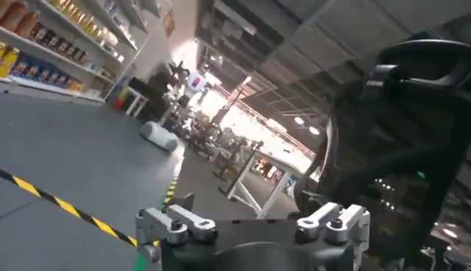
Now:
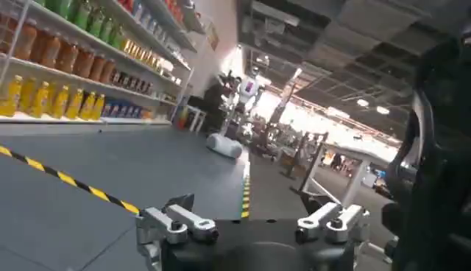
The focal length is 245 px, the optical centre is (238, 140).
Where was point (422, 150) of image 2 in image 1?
[324, 168]
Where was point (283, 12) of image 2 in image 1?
[243, 18]
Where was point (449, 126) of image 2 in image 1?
[348, 150]
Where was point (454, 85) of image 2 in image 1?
[357, 116]
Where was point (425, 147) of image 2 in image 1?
[327, 166]
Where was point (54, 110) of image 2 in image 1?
out of view
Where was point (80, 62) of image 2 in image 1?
out of view
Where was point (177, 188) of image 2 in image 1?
[93, 171]
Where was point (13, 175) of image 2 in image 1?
out of view
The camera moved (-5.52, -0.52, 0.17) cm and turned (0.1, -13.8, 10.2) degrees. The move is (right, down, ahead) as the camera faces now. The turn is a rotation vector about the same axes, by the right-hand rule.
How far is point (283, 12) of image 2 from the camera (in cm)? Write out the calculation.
Match in image 1: (243, 18)
Lens distortion: small
Corrected for the turn = (243, 18) rotated by (-0.1, 13.8, -10.2) degrees = (281, 11)
Disparity in x = 281 - 283 = -2 px, too small to triangulate
Estimated depth ≈ 475.3 cm
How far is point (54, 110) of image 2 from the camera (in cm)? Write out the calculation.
Match in image 1: out of view, so can't triangulate
Estimated depth ≈ 171.9 cm
